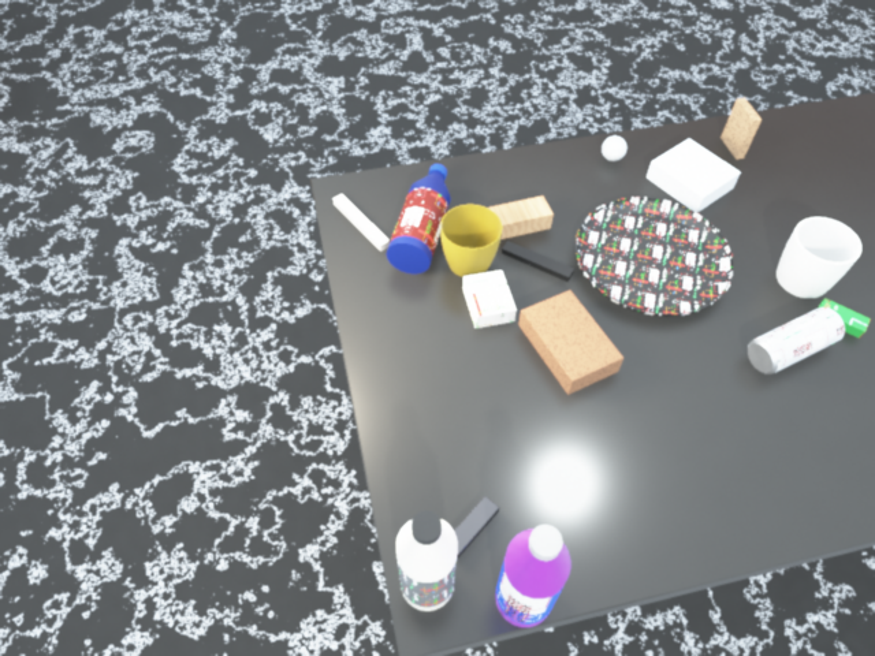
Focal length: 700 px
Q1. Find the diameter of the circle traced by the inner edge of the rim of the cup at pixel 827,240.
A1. 0.09m

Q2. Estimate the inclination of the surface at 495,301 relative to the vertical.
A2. 90 degrees

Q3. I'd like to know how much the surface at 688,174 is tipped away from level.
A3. 0 degrees

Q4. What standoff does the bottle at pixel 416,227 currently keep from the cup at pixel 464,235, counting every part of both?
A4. 0.01m

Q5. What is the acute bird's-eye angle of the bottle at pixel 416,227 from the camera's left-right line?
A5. 77 degrees

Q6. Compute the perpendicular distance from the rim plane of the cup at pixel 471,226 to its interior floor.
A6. 0.08m

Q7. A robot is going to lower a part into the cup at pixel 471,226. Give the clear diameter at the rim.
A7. 0.09m

